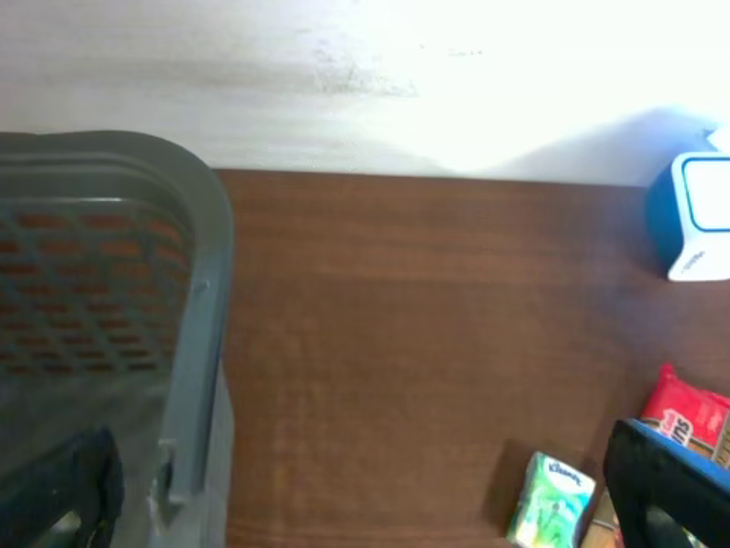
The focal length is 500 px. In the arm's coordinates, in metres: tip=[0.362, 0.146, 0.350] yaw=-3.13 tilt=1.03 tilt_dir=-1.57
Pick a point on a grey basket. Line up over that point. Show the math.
Grey basket: pixel (55, 235)
Where the gripper would land: below the image
Gap right in the image ≈ -0.171 m
Gap up in the image ≈ 0.144 m
Image right, in the arm's axes = (cos(yaw), sin(yaw)) = (cos(-3.13), sin(-3.13)) = (-1.000, -0.012)
Image up, in the arm's axes = (-sin(yaw), cos(yaw)) = (0.012, -1.000)
Move = gap right * image right + gap up * image up = -0.171 * (-1.000, -0.012) + 0.144 * (0.012, -1.000) = (0.173, -0.142) m
Target = tip + move = (0.362, 0.146) + (0.173, -0.142) = (0.535, 0.004) m
Length of the move = sqrt(0.173^2 + (-0.142)^2) = 0.224 m
Already lined up (within 0.02 m)? 0.224 >= 0.02, so no
